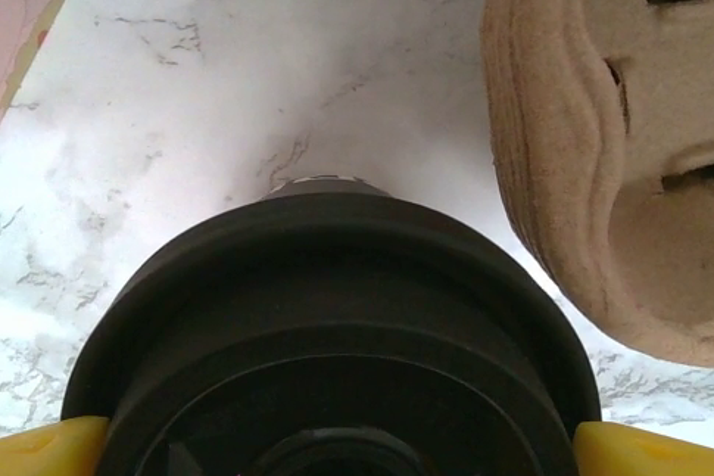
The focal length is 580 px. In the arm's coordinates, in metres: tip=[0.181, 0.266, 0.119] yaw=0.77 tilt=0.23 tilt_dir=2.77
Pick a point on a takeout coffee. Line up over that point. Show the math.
Takeout coffee: pixel (327, 354)
Going straight down, the gripper lands at: (344, 446)
Offset right in the image ~ -0.002 m
Offset up in the image ~ 0.023 m
Image right, in the arm's axes = (cos(yaw), sin(yaw)) = (cos(0.77), sin(0.77)) = (0.718, 0.696)
Image up, in the arm's axes = (-sin(yaw), cos(yaw)) = (-0.696, 0.718)
Move = offset right * image right + offset up * image up = -0.002 * (0.718, 0.696) + 0.023 * (-0.696, 0.718) = (-0.017, 0.015) m
Target = tip + move = (0.181, 0.266) + (-0.017, 0.015) = (0.164, 0.281) m
Length of the move = sqrt((-0.017)**2 + 0.015**2) = 0.023 m
Lined up before the move (within 0.02 m)? 0.023 >= 0.02, so no
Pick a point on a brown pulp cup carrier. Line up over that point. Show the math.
Brown pulp cup carrier: pixel (666, 133)
Going straight down, the gripper lands at: (344, 446)
Offset right in the image ~ 0.073 m
Offset up in the image ~ 0.045 m
Image right, in the arm's axes = (cos(yaw), sin(yaw)) = (cos(0.77), sin(0.77)) = (0.718, 0.696)
Image up, in the arm's axes = (-sin(yaw), cos(yaw)) = (-0.696, 0.718)
Move = offset right * image right + offset up * image up = 0.073 * (0.718, 0.696) + 0.045 * (-0.696, 0.718) = (0.021, 0.083) m
Target = tip + move = (0.181, 0.266) + (0.021, 0.083) = (0.202, 0.349) m
Length of the move = sqrt(0.021**2 + 0.083**2) = 0.086 m
Lined up before the move (within 0.02 m)? 0.086 >= 0.02, so no
